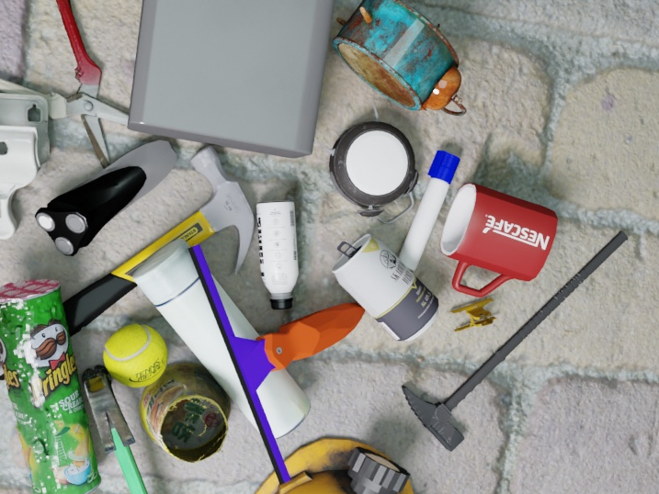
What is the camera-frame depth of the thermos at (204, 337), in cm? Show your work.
Edge pixels: (153, 255), (295, 428)
Actual size parallel to the image plane: about 23.3 cm
Apparent size = sqrt((295 - 153)^2 + (428 - 255)^2) = 224 px
Focal length: about 840 px
Distance = focal length * actual size / apparent size = 840 * 23.3 / 224 = 87.4 cm
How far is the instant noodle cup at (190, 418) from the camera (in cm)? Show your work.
Edge pixels: (187, 361), (187, 462)
Actual size parallel to the image plane: about 10.4 cm
Apparent size = 462 - 361 = 101 px
Distance = focal length * actual size / apparent size = 840 * 10.4 / 101 = 86.5 cm
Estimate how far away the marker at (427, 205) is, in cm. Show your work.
Edge pixels: (449, 152), (405, 265)
Actual size parallel to the image plane: about 13.4 cm
Apparent size = sqrt((449 - 405)^2 + (265 - 152)^2) = 121 px
Distance = focal length * actual size / apparent size = 840 * 13.4 / 121 = 93.0 cm
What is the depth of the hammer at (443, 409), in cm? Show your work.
Edge pixels: (622, 231), (426, 428)
Actual size parallel to the image plane: about 32.2 cm
Apparent size = sqrt((622 - 426)^2 + (428 - 231)^2) = 278 px
Distance = focal length * actual size / apparent size = 840 * 32.2 / 278 = 97.3 cm
